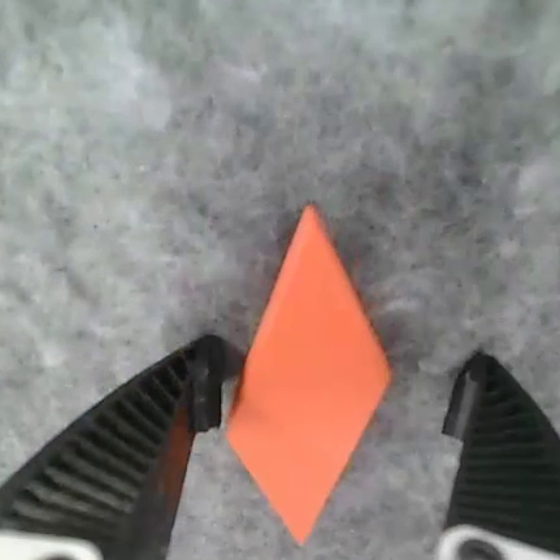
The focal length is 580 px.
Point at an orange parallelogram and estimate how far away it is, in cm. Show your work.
Location: (311, 373)
Edges: (248, 352), (379, 402)
Size in pixels = sqrt((379 - 248)^2 + (402 - 352)^2) = 140 px
Physical size ≈ 2.6 cm
Distance = focal length * physical size / size in pixels = 580 * 2.6 / 140 = 10.8 cm
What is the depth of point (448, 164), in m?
0.10
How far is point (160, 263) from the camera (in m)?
0.11
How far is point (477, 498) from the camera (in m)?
0.09
